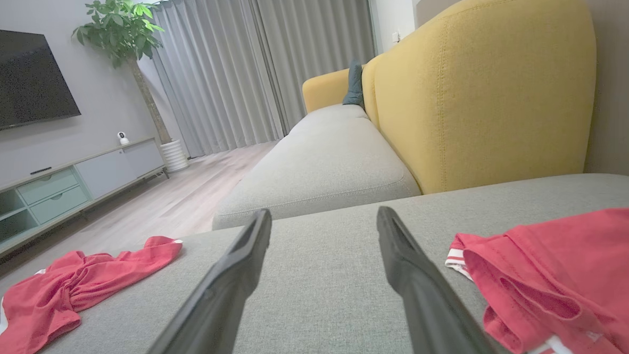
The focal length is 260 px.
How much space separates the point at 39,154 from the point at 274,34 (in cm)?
279.1

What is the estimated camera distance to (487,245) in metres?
0.209

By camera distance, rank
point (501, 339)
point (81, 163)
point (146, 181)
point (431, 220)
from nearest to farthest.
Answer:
1. point (501, 339)
2. point (431, 220)
3. point (81, 163)
4. point (146, 181)

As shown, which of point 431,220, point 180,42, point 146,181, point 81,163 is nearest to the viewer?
point 431,220

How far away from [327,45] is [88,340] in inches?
147.88

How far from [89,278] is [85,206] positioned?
228.8cm

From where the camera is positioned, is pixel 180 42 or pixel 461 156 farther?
pixel 180 42

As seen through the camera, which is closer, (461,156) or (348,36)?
(461,156)

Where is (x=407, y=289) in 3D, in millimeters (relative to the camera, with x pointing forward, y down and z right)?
(73, 33, 27)

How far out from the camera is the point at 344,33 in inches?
135.46

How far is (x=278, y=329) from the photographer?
234 millimetres

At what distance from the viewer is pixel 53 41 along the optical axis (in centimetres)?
241.2

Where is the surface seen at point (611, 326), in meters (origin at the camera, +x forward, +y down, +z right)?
(0.132, 0.085, 0.172)

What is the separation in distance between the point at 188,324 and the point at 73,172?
9.021ft

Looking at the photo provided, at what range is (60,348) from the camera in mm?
281

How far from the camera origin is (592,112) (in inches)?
18.87

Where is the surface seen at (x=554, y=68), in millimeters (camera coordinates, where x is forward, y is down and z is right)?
(443, -189, 417)

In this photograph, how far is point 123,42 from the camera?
2911mm

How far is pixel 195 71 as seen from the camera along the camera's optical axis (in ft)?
12.353

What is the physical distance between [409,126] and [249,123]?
3.494 meters

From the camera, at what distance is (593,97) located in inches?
17.87

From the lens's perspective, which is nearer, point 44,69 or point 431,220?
point 431,220

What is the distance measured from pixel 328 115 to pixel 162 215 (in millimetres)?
1401
